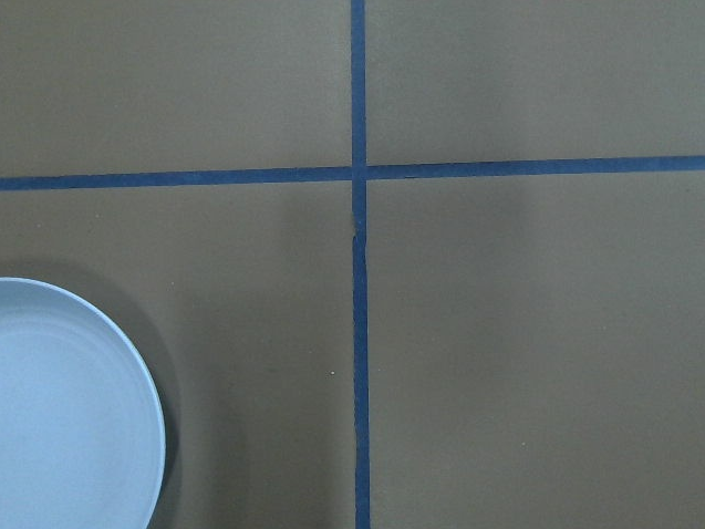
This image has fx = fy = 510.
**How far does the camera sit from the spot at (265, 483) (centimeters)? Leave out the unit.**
36.0

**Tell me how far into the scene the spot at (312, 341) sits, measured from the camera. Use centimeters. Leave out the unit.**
36.3

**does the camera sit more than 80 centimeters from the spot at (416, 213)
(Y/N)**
N.

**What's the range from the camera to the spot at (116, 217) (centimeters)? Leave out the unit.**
37.8

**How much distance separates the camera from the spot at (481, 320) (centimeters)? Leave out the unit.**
35.6

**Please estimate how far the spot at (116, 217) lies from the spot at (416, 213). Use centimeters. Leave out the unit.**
22.0

